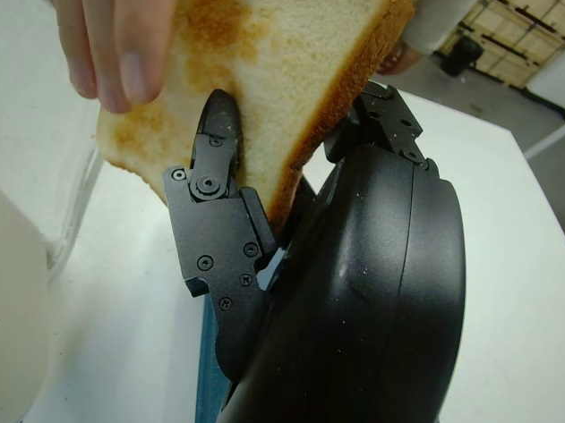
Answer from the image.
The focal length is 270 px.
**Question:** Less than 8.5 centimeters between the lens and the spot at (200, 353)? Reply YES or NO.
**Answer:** NO

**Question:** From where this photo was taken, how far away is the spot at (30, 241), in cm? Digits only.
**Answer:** 15.0

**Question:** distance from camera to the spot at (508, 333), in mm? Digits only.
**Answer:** 302

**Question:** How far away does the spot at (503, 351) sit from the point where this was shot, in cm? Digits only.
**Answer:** 28.8

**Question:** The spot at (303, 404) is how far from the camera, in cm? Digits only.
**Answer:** 5.2

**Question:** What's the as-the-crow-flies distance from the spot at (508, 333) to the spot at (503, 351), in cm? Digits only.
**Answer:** 2.5

